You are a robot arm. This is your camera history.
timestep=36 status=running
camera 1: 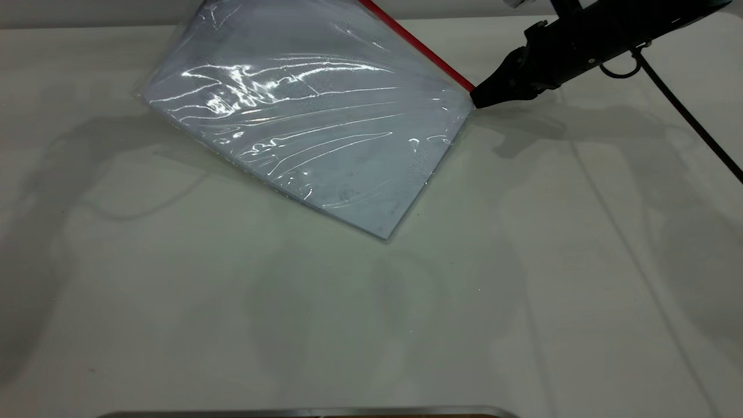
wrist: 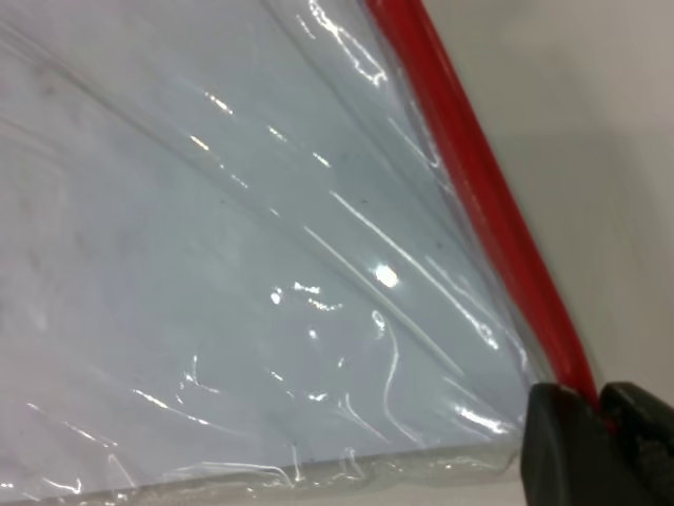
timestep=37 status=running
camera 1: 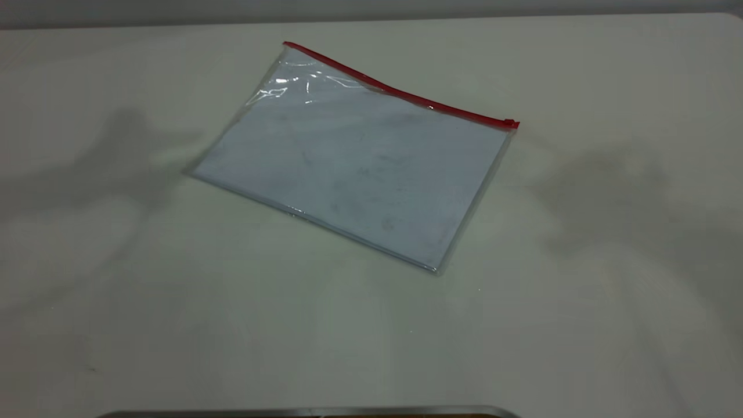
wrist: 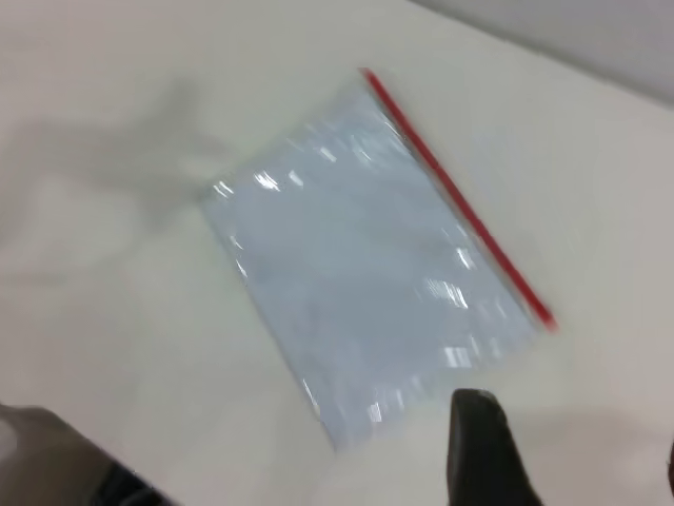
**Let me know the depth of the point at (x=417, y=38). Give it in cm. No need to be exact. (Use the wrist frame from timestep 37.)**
71 cm

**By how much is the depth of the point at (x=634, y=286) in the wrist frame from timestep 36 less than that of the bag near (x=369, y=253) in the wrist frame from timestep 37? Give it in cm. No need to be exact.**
49 cm

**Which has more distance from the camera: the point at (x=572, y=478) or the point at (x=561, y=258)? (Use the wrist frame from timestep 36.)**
The point at (x=561, y=258)

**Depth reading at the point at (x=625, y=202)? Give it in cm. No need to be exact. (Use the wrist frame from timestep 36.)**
16 cm

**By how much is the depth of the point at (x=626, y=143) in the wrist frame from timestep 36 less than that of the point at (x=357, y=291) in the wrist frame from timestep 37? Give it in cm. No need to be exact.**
47 cm

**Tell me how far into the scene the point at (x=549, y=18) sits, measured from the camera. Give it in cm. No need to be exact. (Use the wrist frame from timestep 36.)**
18 cm

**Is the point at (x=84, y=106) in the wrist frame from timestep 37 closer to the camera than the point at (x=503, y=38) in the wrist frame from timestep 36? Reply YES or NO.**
NO

